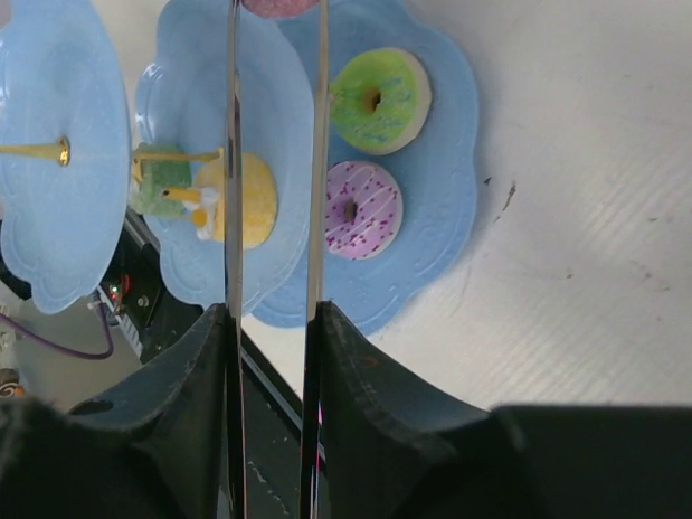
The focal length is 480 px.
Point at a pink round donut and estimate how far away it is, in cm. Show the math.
Pixel: (366, 199)
Opposite edges: (364, 161), (364, 258)
Apparent span = 258 - 161 = 97 px
Physical span ≈ 6.5 cm
Depth = focal length · physical span / apparent span = 480 · 6.5 / 97 = 32.2 cm
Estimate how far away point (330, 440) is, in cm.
9.7
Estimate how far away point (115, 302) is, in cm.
61.2
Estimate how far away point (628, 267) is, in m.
0.250
